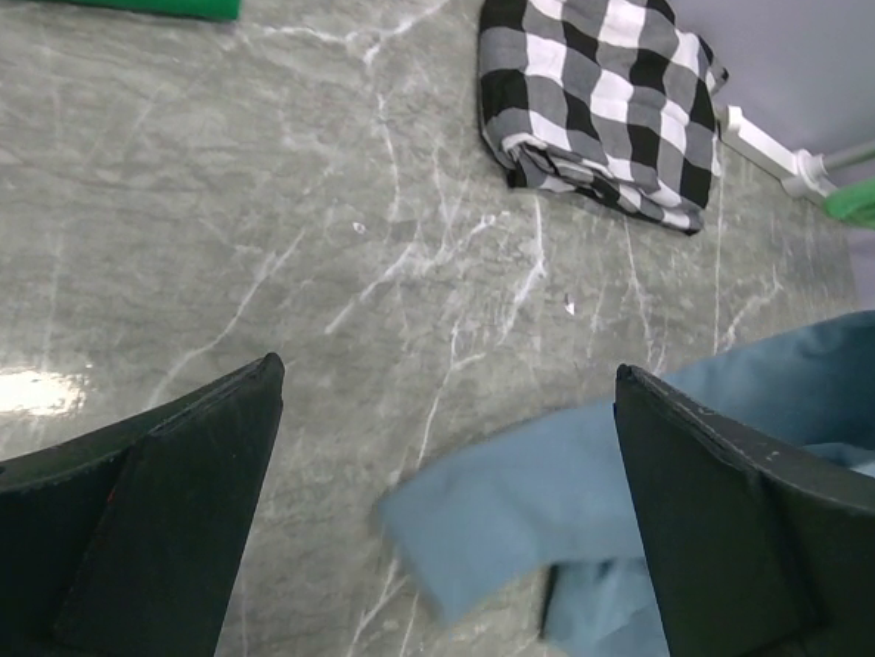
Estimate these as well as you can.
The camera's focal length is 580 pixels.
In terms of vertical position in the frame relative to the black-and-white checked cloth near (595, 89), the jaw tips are further down.
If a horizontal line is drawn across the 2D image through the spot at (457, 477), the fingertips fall above it.
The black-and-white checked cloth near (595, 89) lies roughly 38.0 centimetres from the fingertips.
